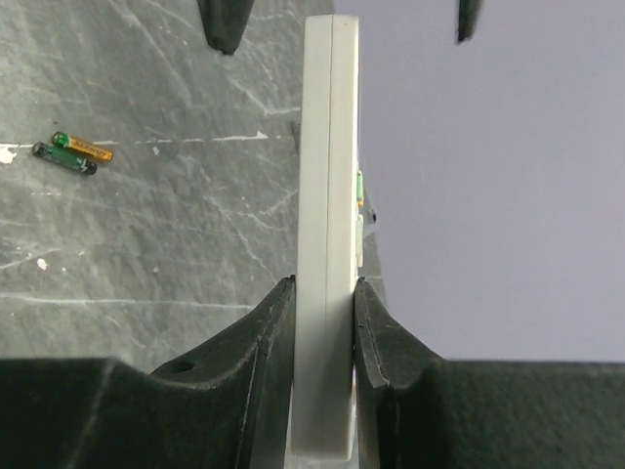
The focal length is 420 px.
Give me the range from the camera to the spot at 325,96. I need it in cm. Approximately 14 cm.
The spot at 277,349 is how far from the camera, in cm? Looks like 8 cm.
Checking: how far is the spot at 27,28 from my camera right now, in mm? I'd say 322 mm.
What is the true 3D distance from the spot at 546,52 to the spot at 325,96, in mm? It comes to 618 mm.
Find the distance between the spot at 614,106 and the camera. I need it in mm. Its depth is about 571 mm.
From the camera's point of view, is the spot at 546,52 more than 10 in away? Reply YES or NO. YES.
